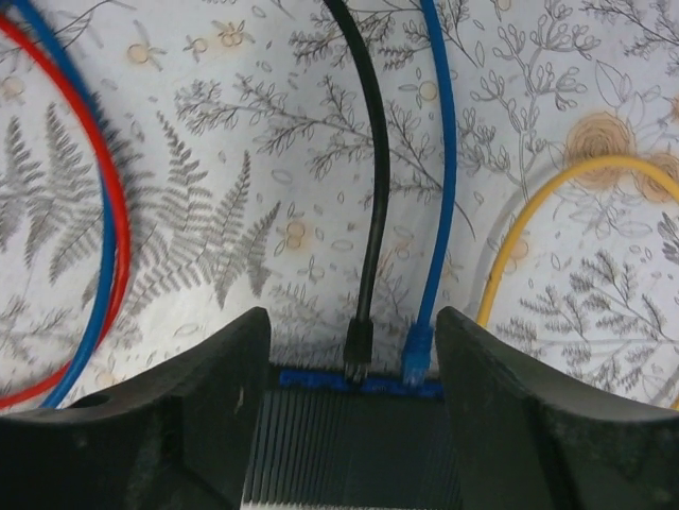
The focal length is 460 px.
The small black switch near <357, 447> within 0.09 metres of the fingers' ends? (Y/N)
N.
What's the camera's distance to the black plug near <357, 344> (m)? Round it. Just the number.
0.22
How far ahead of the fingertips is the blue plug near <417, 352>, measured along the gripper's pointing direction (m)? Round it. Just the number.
0.03
